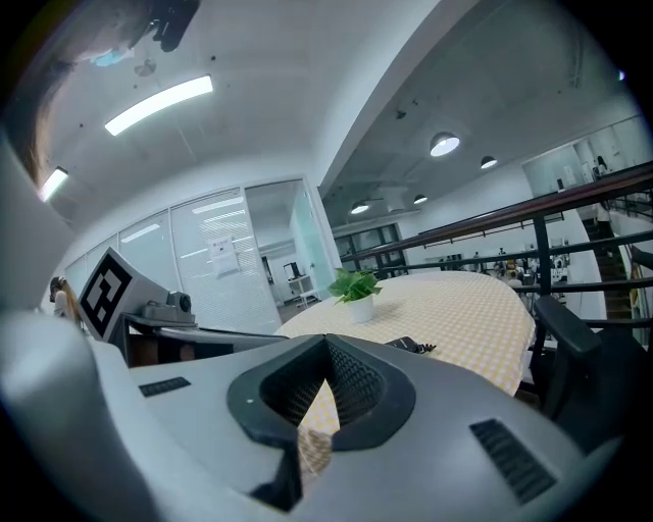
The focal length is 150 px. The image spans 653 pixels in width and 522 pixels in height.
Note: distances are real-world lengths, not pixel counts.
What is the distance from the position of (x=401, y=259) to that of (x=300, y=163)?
19.190 ft

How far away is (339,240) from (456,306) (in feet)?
18.05

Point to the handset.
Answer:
(413,345)

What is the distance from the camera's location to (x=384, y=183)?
4.84 m

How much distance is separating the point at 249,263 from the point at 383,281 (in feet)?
5.20

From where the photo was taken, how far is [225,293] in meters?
1.68

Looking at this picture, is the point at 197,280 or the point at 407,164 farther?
the point at 407,164

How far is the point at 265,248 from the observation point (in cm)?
424.8

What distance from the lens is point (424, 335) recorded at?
0.33m

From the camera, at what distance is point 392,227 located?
6.64 m

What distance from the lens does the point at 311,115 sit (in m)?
1.74

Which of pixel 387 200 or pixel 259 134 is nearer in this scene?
pixel 259 134

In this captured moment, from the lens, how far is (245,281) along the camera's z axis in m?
1.78

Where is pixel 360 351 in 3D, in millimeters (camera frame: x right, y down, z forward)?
(19, 53, 79)

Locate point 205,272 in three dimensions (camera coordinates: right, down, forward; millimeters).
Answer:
(-1505, 178, 1615)

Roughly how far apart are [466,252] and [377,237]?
3.71 m

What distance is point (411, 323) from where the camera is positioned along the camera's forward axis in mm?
410

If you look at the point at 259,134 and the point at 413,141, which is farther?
the point at 413,141
